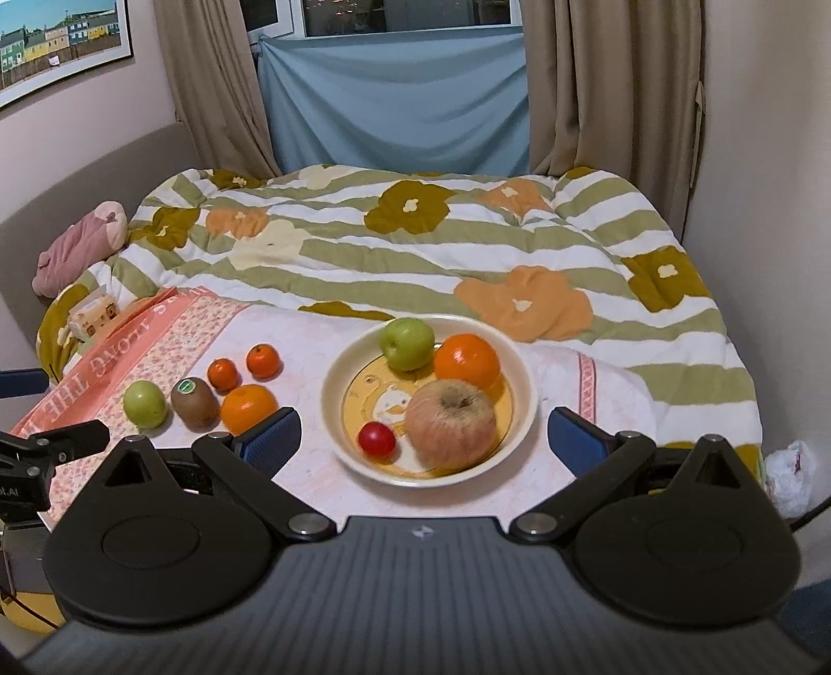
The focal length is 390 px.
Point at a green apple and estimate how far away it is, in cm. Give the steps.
Position in the image: (406, 344)
Endpoints: (406, 317), (406, 373)
Size in pixels = 373 - 317 = 56 px
True size ≈ 5.5 cm
Depth = focal length * true size / size in pixels = 390 * 5.5 / 56 = 38.3 cm
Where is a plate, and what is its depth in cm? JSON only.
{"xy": [333, 410], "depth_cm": 34.8}
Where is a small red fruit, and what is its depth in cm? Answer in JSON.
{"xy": [377, 440], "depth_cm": 30.7}
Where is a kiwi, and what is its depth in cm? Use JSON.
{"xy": [193, 403], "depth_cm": 34.6}
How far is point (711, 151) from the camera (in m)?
0.916
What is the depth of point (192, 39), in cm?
112.7
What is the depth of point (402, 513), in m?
0.283
